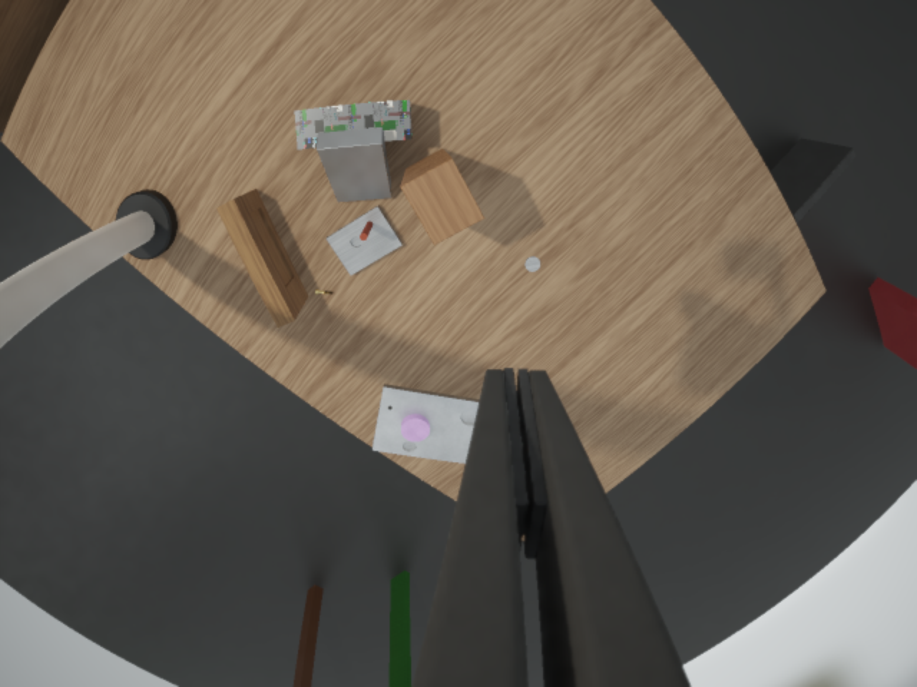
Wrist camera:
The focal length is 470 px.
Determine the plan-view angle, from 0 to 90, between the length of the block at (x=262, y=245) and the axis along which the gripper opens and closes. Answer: 70 degrees
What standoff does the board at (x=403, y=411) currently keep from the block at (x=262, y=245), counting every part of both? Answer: 16cm
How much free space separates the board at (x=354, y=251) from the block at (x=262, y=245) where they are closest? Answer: 6cm
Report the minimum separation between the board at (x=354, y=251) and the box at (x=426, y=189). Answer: 5cm
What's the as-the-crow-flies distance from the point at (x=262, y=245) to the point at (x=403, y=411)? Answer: 30cm
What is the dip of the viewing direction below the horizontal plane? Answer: 63 degrees
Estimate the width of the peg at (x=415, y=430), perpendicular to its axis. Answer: 4cm
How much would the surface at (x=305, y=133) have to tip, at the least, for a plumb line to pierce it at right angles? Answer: 0 degrees
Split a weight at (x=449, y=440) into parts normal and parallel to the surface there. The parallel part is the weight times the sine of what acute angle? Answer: 0 degrees
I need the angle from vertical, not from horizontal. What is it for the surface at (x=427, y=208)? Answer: 90 degrees
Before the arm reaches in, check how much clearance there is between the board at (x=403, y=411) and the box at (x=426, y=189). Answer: 24cm
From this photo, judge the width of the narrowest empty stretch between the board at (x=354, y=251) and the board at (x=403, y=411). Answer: 16cm
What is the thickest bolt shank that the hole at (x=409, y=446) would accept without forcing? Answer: 2cm
